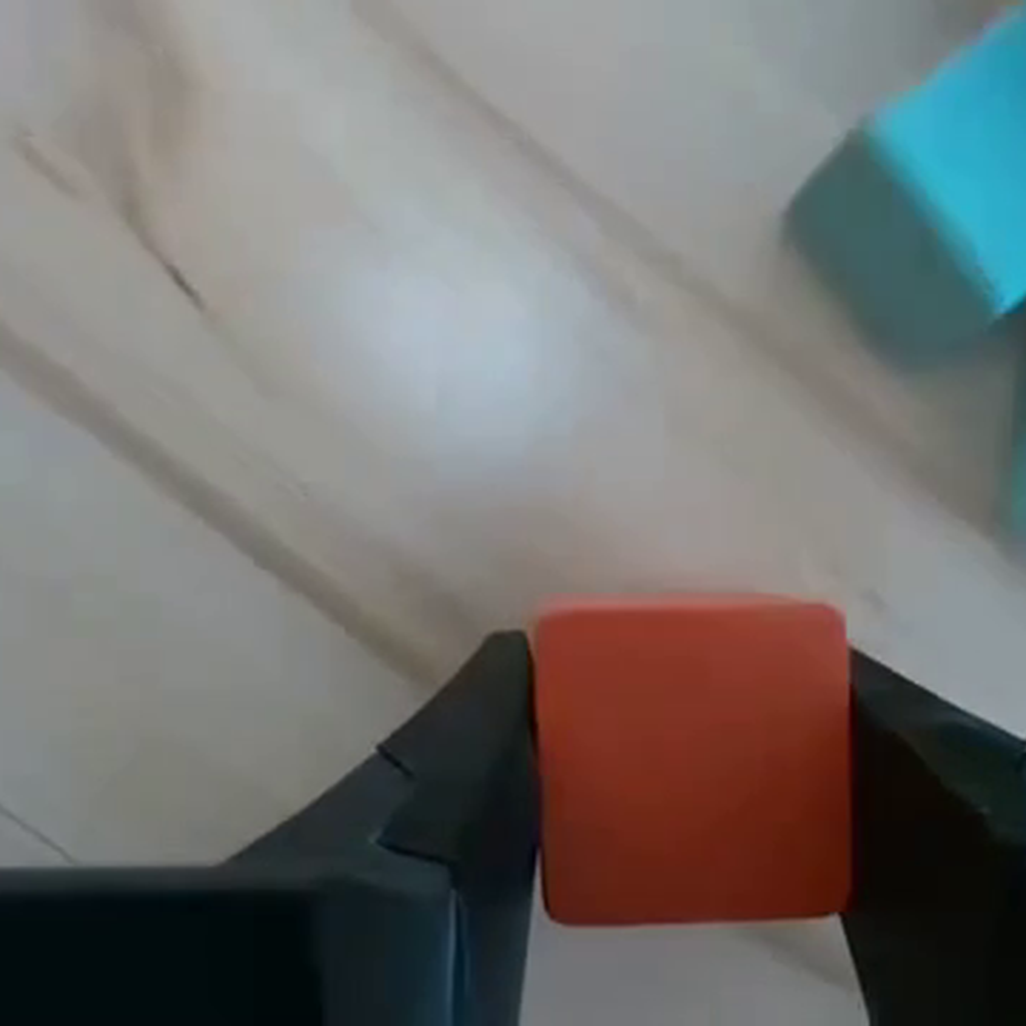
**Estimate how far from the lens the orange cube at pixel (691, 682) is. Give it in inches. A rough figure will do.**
About 3 in from the camera.

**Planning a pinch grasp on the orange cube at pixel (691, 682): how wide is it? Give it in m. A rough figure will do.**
Best guess: 0.03 m.

